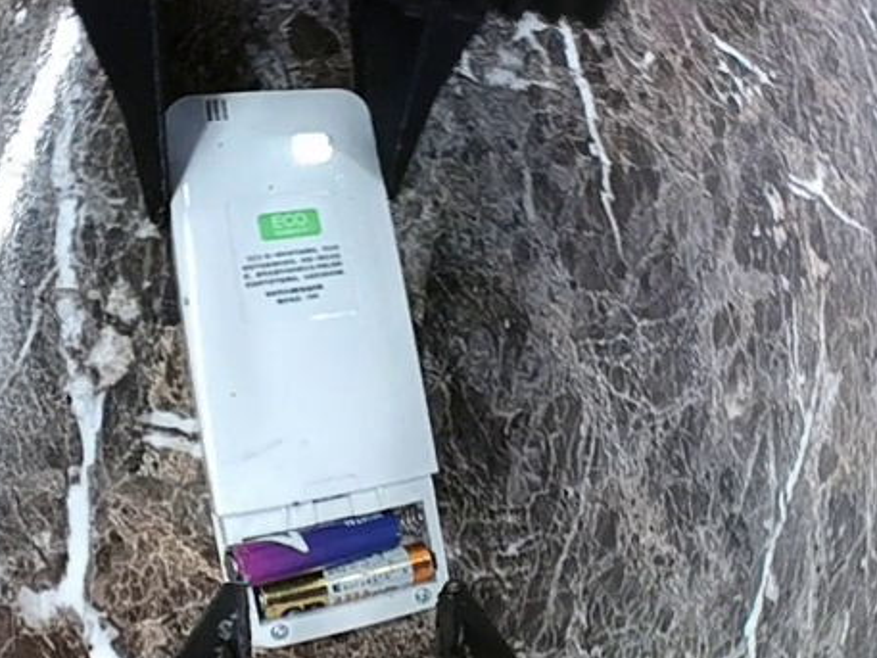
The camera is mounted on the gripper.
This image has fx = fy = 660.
Suppose a camera move to centre the purple cylindrical battery located at 267,561 is too small. Which side of centre will the purple cylindrical battery located at 267,561 still be on, left or right?
left
If the left half of the photo were blacked out, could you still see the purple cylindrical battery located at 267,561?
no
